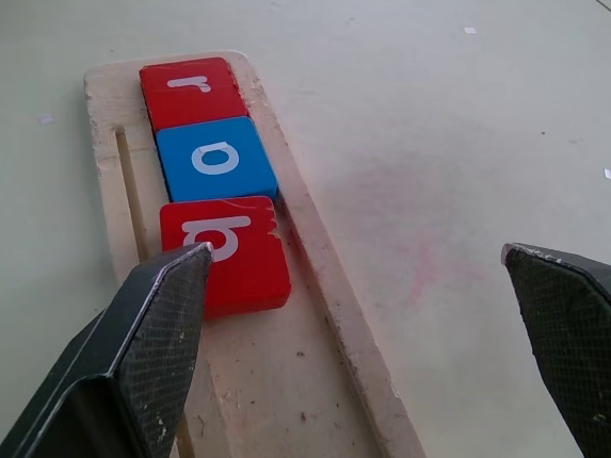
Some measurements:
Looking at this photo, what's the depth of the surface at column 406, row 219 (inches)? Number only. 6
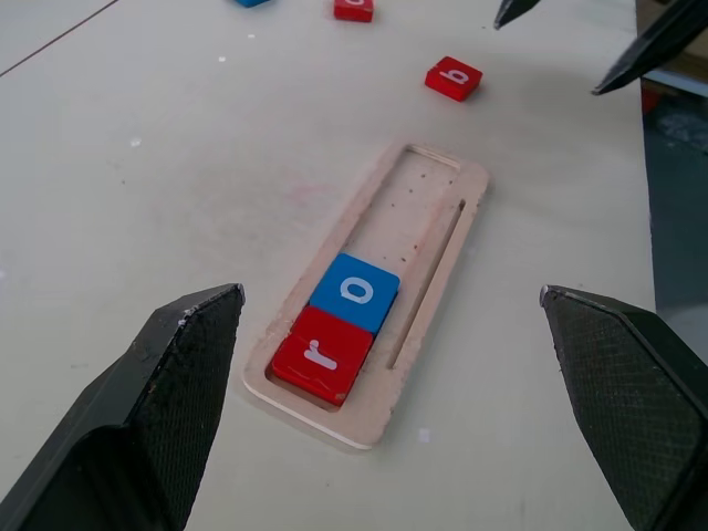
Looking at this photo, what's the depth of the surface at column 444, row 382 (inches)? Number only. 7
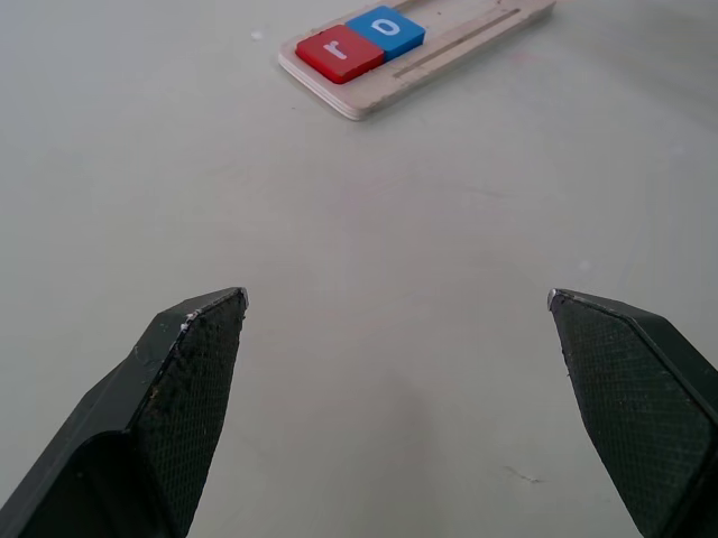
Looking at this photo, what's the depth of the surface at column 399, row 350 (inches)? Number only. 5
